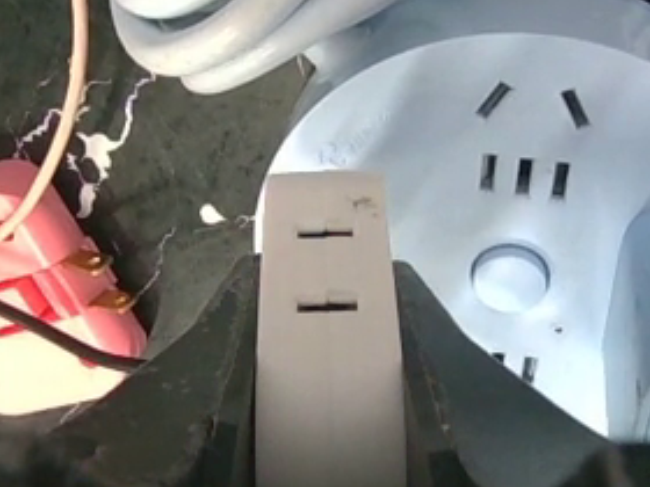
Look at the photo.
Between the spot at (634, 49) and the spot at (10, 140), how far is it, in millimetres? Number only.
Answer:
149
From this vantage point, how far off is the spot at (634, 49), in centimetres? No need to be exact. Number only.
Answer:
15
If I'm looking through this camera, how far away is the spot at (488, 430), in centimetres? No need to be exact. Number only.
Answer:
8
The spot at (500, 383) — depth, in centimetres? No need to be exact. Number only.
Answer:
9
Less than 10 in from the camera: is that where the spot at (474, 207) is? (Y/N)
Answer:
Y
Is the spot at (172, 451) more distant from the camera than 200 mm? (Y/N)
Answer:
N
